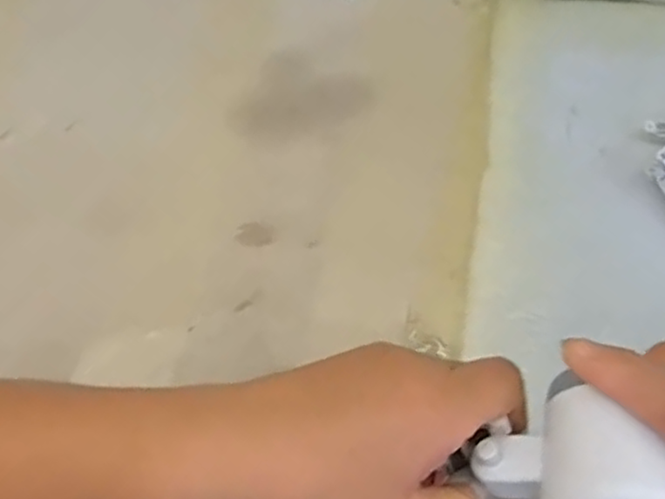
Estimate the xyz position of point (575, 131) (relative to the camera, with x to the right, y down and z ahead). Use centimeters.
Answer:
(15.4, -7.5, 42.7)

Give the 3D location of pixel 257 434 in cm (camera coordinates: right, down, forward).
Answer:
(-2.4, 6.2, 23.9)

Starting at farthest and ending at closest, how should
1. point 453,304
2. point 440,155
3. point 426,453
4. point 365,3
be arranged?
point 365,3 → point 440,155 → point 453,304 → point 426,453

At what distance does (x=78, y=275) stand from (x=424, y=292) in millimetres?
198

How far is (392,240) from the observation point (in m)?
0.408

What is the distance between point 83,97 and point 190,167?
0.311 ft

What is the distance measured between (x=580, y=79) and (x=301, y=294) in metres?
0.229

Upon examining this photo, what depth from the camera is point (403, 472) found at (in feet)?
0.768

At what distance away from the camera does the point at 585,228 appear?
39.5 centimetres

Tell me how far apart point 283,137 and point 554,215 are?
0.574ft

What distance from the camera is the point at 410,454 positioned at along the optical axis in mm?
234

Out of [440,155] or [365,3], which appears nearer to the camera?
[440,155]

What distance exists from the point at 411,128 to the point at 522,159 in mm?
73

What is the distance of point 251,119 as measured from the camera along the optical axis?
45.5 cm

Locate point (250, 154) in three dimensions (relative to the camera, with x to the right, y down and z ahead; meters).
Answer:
(-0.049, -0.059, 0.441)

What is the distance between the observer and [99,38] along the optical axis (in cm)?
49.0

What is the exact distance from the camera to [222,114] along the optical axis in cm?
46.0

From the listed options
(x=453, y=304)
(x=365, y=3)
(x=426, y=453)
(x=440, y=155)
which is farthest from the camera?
(x=365, y=3)

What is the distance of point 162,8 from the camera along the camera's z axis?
498 mm

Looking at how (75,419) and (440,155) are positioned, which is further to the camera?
(440,155)

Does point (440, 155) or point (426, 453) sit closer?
point (426, 453)

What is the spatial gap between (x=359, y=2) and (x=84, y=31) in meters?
0.187

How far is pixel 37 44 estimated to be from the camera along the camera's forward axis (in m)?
0.496
